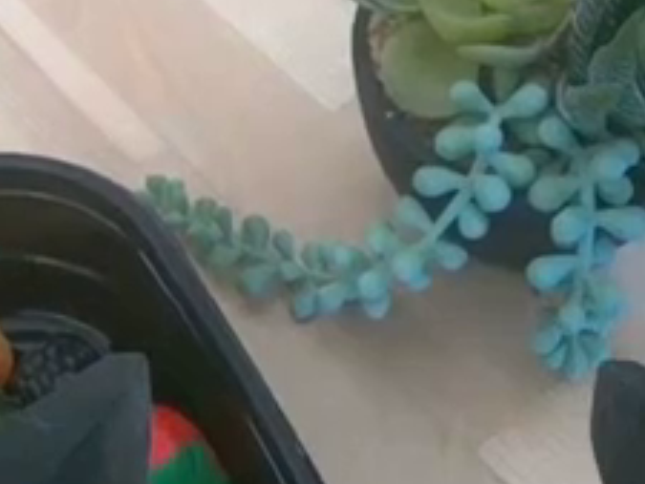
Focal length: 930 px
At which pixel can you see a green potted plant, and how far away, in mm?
x=583, y=38, 208 millimetres
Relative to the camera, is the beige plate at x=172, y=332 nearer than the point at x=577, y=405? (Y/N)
I don't see the beige plate anywhere in the frame.
